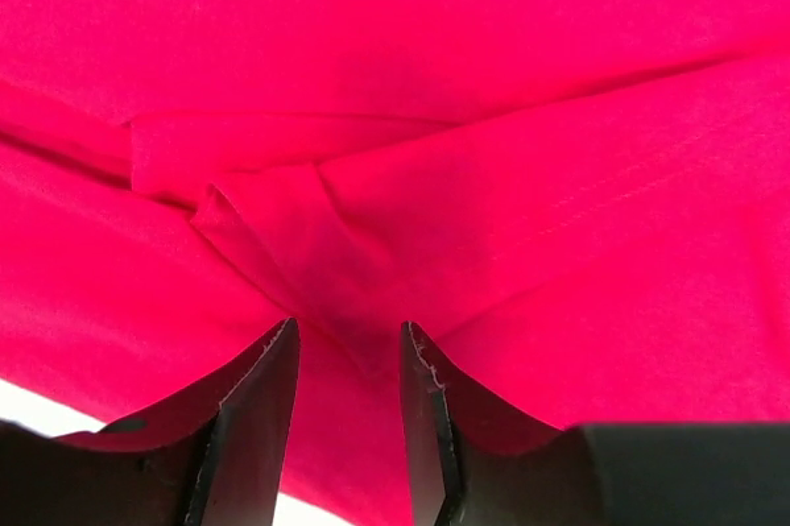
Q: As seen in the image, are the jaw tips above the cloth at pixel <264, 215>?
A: no
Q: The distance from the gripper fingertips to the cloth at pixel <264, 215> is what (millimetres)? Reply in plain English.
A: approx 41 millimetres
